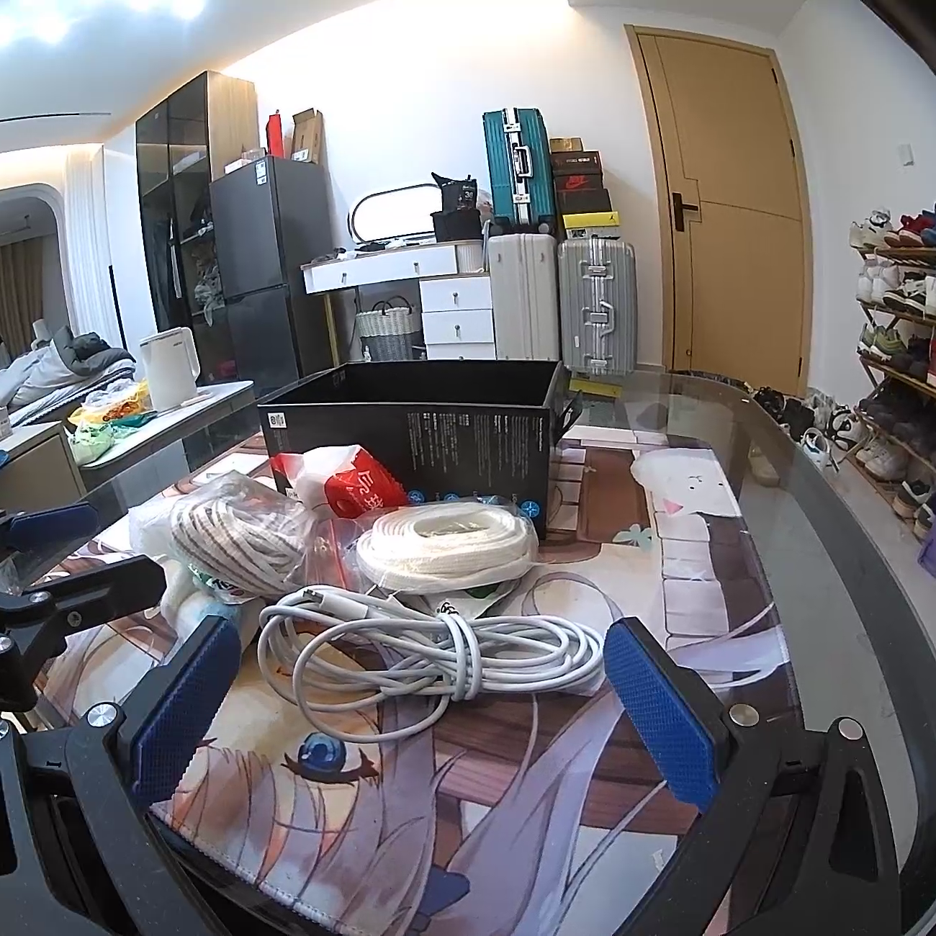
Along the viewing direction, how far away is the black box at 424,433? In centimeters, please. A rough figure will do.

23 cm

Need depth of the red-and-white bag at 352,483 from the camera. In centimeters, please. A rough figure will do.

22 cm

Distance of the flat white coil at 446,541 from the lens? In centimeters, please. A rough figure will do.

19 cm

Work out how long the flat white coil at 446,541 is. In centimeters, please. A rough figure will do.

8 cm

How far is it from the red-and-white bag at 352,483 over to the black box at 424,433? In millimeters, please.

46 mm

